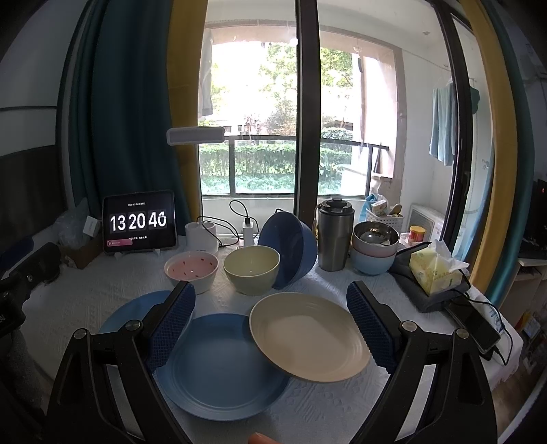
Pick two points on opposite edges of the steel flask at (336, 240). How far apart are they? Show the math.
Real size ≈ 18.2 cm
Edges: (335, 196), (337, 271)
Size in the image = sqrt((337 - 335)^2 + (271 - 196)^2) = 75 px
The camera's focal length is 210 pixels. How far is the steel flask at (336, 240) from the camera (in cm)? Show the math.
Depth = focal length * real size / size in the image = 210 * 18.2 / 75 = 51.0 cm
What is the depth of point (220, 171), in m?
1.894
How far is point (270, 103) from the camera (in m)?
1.539
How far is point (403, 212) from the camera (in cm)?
213.8
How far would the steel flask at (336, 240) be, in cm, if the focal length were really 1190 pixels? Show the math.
Depth = focal length * real size / size in the image = 1190 * 18.2 / 75 = 288.8 cm
